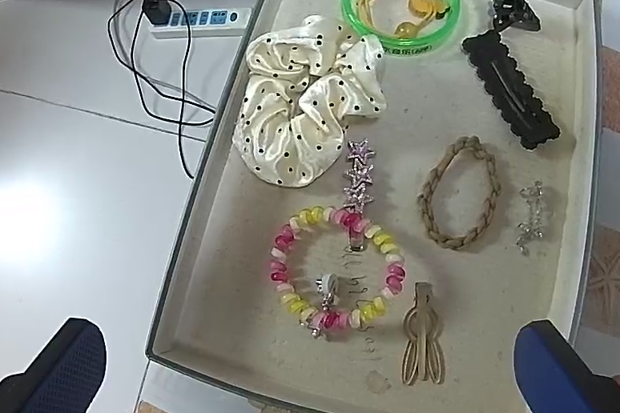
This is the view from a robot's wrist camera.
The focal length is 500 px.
Query: If the black scalloped clip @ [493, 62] were put where the power strip is and the power strip where the black scalloped clip is, would the power strip be moving toward the camera?
Result: Yes
Query: If a ripple spread out evenly in all directions from the camera, which object would it pass first, the power strip or the dotted cream scrunchie?
Result: The dotted cream scrunchie
Query: Suppose a detector swapped the horizontal pixel positions of the power strip and the dotted cream scrunchie, with x growing rightward. Would the x-value it gives the power strip be too large or too small?
Result: Too large
Query: If the black scalloped clip and the dotted cream scrunchie were packed in a box in reverse order from how the photo shows them, which side would the dotted cream scrunchie be on, right or left?
Result: Right
Query: If this photo were rotated 180 degrees, would the power strip end up right of centre?
Result: Yes
Query: Does the black scalloped clip fall inside the left half of the frame?
Result: No
